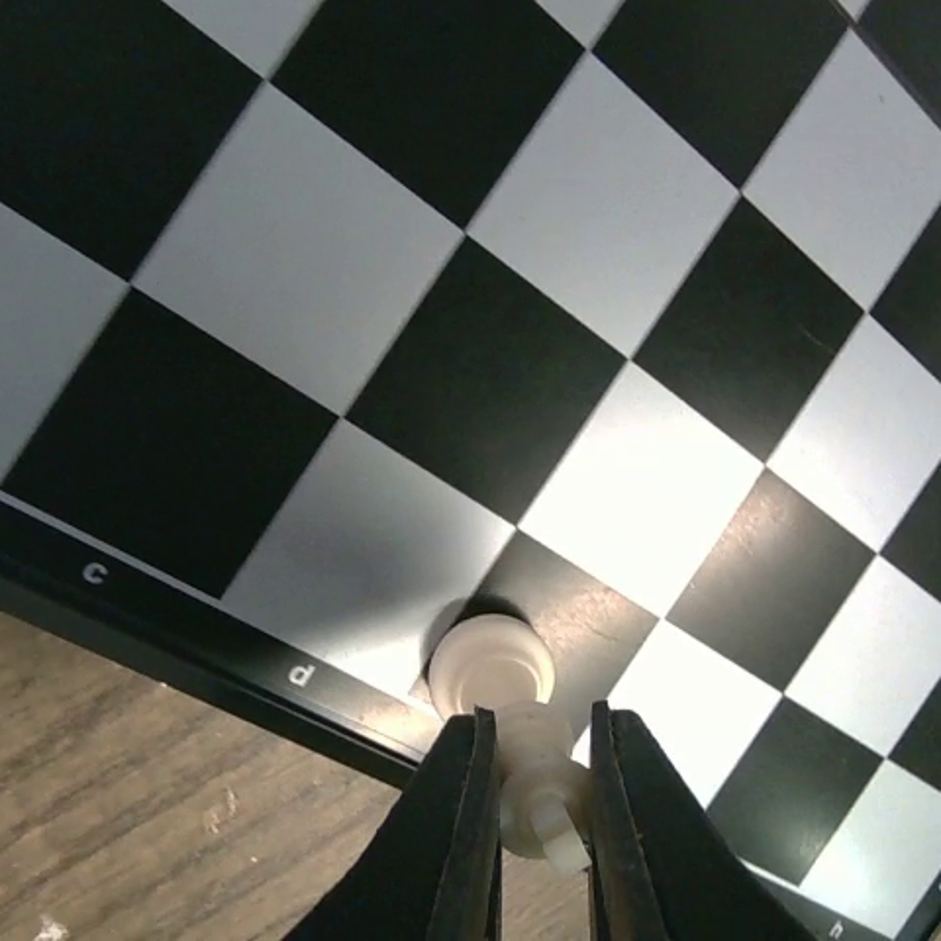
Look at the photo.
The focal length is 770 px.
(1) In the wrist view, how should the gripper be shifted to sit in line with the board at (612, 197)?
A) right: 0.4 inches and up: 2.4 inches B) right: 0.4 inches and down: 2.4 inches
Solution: A)
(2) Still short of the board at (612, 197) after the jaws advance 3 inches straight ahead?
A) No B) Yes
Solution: A)
